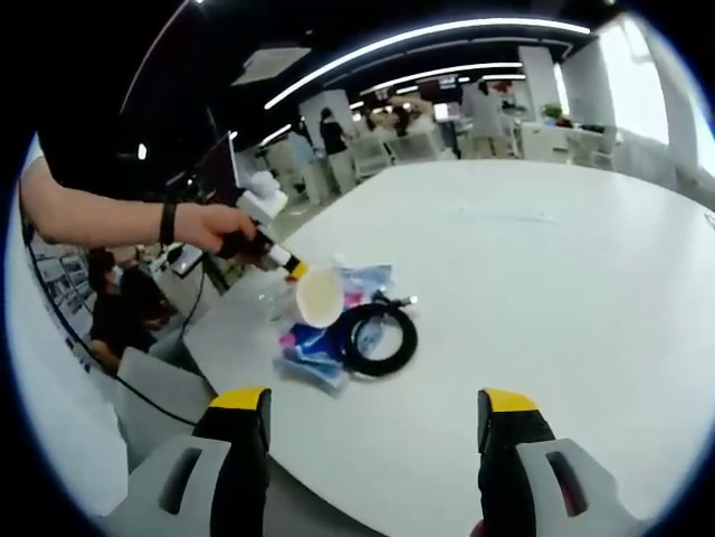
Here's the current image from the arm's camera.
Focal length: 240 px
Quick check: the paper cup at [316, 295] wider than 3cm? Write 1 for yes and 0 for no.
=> 1
